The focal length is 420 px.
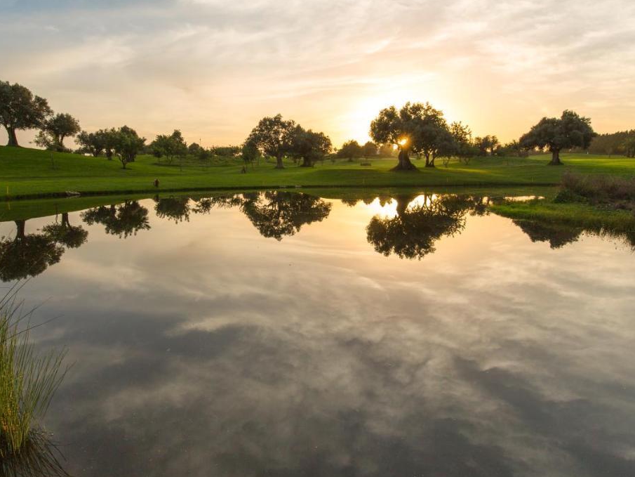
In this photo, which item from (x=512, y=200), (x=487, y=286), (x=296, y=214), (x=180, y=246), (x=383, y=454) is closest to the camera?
(x=383, y=454)

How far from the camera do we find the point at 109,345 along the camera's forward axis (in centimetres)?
1006

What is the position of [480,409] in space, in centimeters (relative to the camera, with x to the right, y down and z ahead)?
(293, 309, 793)

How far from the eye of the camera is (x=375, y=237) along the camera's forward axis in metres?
24.5

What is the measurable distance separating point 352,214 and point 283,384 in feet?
88.6

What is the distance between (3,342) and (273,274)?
10571 millimetres

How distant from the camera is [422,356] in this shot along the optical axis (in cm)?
990

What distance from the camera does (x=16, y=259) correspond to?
18.1 meters

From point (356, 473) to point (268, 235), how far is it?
19330mm

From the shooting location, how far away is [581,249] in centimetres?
2114

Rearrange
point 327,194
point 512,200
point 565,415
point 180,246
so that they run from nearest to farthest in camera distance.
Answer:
point 565,415, point 180,246, point 512,200, point 327,194

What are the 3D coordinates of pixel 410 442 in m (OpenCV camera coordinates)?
(1.46, 3.25, 6.91)

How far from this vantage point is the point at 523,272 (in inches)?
675

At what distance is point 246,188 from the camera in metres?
58.1

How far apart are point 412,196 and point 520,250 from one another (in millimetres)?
29941

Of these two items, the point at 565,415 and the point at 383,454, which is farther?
the point at 565,415

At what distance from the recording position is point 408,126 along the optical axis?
7693cm

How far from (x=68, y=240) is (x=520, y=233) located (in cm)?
2603

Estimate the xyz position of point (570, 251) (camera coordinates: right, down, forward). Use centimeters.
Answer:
(1187, 61, 2076)

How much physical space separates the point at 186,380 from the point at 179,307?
458 cm

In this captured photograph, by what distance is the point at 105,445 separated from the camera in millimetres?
6527

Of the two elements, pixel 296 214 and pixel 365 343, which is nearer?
pixel 365 343

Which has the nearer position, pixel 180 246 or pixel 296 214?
pixel 180 246
